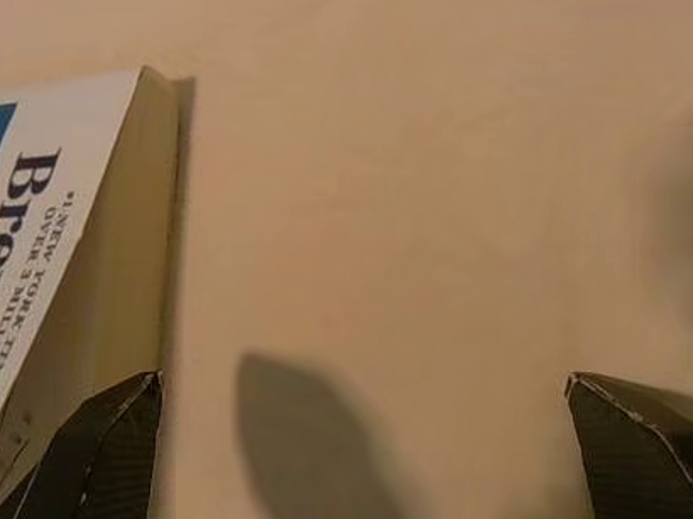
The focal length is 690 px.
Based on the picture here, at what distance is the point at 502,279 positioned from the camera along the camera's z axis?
11.9 cm

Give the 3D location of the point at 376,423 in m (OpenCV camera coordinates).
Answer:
(0.005, 0.028, 0.118)

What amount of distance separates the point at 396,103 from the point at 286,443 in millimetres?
68

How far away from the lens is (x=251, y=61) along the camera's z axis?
158mm

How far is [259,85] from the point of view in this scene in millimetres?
154

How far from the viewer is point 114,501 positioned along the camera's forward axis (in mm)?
78

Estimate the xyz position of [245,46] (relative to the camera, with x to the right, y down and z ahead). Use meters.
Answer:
(-0.023, -0.048, 0.160)

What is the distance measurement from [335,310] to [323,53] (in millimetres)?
58

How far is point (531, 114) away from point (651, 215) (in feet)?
0.091

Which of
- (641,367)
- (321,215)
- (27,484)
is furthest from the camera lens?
(321,215)

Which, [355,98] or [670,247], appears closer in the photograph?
[670,247]

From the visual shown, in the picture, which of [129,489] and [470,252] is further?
[470,252]

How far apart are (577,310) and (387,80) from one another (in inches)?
2.33

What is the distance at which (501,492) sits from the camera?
108 mm

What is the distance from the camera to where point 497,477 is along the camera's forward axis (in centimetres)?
10.9

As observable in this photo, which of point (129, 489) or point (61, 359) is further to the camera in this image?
point (61, 359)

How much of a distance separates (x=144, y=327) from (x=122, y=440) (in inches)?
2.13

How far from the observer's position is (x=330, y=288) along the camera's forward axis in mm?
129

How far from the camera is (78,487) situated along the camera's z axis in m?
0.072

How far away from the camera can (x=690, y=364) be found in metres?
0.107

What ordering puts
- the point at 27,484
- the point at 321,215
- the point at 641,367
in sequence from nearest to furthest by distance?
1. the point at 27,484
2. the point at 641,367
3. the point at 321,215

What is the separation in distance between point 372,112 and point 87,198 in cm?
5.7

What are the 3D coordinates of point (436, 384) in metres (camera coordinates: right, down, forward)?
(0.015, 0.021, 0.117)
